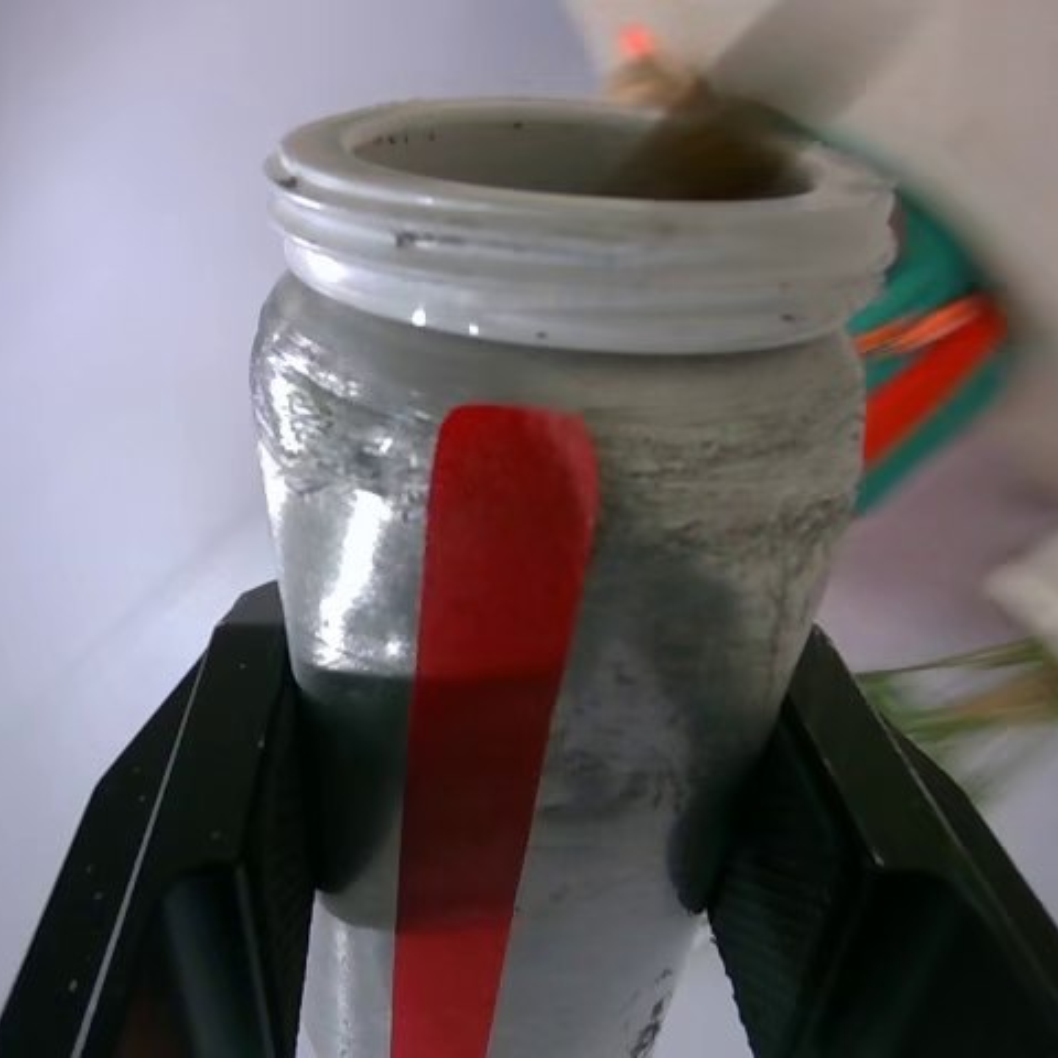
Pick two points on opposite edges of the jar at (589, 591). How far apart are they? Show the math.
Actual size ≈ 4.1 cm
Endpoints: (278, 565), (816, 610)
Size in the image = √((816 − 278)² + (610 − 565)²) = 540 px
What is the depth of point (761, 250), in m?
0.054
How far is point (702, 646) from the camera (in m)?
0.060
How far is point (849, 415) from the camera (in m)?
0.062
